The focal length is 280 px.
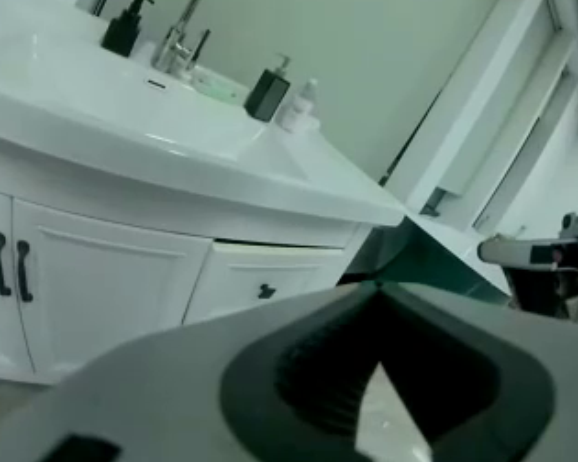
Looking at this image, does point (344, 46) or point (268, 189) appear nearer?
point (268, 189)

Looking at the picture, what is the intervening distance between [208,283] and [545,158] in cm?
335.8

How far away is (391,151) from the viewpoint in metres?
1.444

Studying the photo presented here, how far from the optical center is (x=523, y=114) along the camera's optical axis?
1556 mm

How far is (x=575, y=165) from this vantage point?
2373 mm

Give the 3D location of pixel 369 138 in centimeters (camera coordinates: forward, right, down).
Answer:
(131.8, 39.9, -46.7)

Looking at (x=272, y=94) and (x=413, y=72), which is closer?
(x=272, y=94)

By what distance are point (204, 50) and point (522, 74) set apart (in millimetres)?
2241

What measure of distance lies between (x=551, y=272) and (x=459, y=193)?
2.171m

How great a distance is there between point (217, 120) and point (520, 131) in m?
2.311

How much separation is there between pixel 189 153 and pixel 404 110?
51.31 inches

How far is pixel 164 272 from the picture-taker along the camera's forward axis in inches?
18.81

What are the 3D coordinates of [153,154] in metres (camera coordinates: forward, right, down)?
(0.310, -0.156, -0.077)

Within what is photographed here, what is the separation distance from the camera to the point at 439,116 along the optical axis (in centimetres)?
128.6

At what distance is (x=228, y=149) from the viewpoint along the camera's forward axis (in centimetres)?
43.8

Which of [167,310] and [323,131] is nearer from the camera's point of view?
[167,310]

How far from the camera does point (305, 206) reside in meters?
0.448

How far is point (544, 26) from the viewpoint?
1.125 m

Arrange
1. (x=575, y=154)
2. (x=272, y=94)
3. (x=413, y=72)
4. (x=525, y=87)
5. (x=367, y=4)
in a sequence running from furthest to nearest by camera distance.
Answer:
1. (x=575, y=154)
2. (x=525, y=87)
3. (x=413, y=72)
4. (x=367, y=4)
5. (x=272, y=94)

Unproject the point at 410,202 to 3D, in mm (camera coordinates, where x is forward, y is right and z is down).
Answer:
(1492, 685, -143)

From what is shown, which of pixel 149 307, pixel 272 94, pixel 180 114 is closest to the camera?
pixel 180 114

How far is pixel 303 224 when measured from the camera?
53.1 centimetres

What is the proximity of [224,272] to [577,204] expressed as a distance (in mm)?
4286
